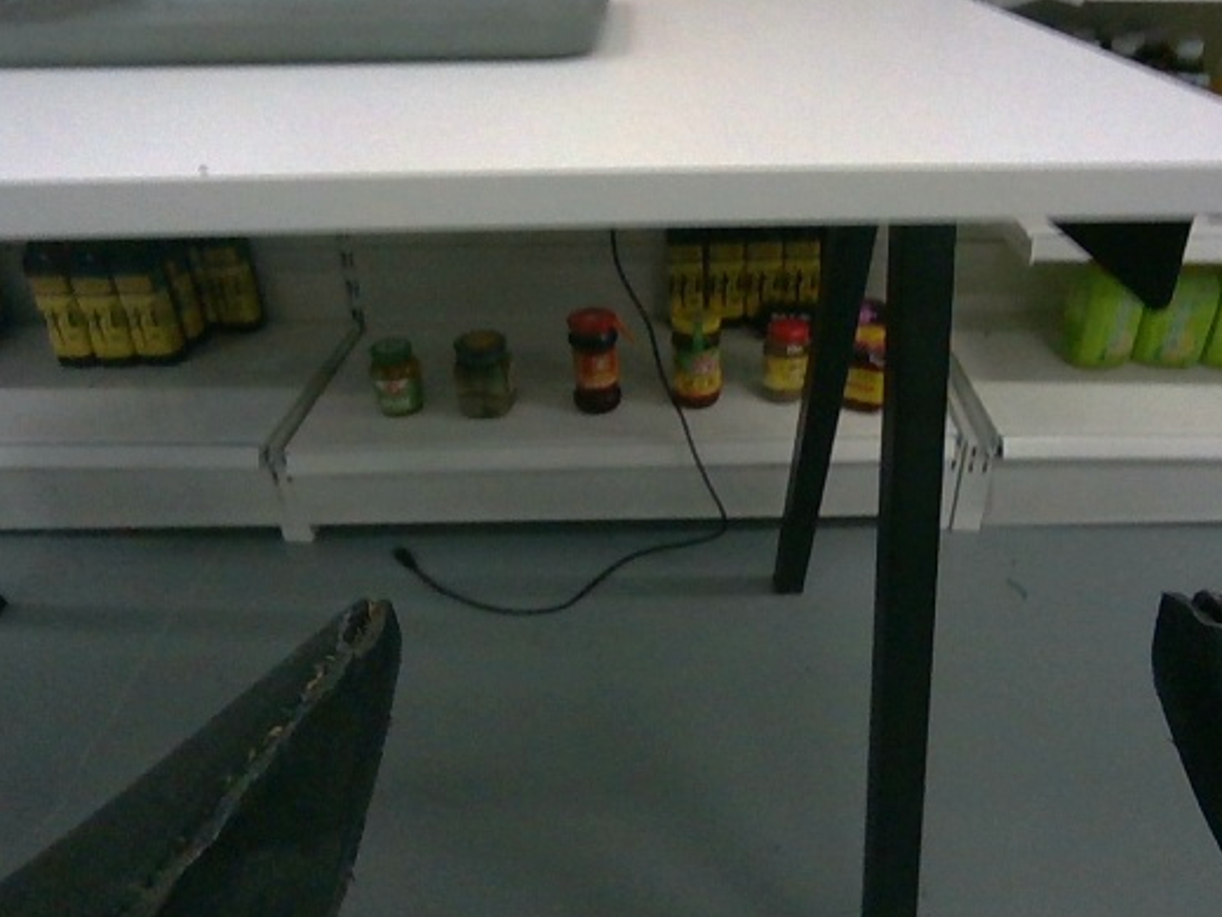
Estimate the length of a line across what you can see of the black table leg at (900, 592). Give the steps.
True size ≈ 4.2 cm
Endpoints: (877, 592), (936, 594)
Apparent size = sqrt((936 - 877)^2 + (594 - 592)^2) = 59 px
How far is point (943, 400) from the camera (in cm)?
63.0
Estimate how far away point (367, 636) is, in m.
0.090
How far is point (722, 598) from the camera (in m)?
1.240
